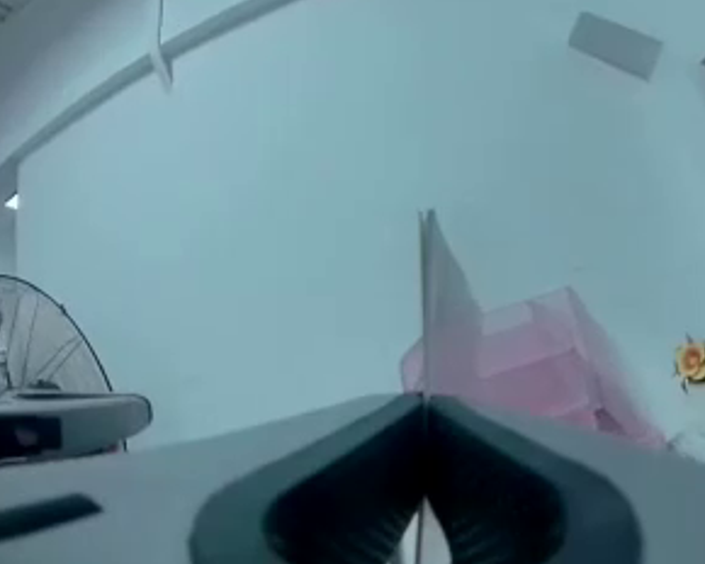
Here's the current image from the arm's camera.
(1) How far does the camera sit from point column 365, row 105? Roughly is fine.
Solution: about 87 centimeters
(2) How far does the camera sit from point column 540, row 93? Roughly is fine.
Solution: about 72 centimeters
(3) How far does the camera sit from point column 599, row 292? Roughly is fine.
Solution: about 69 centimeters
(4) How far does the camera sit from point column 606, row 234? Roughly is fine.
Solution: about 68 centimeters
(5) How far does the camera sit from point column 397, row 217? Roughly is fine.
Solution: about 84 centimeters
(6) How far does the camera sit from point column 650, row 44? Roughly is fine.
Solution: about 52 centimeters
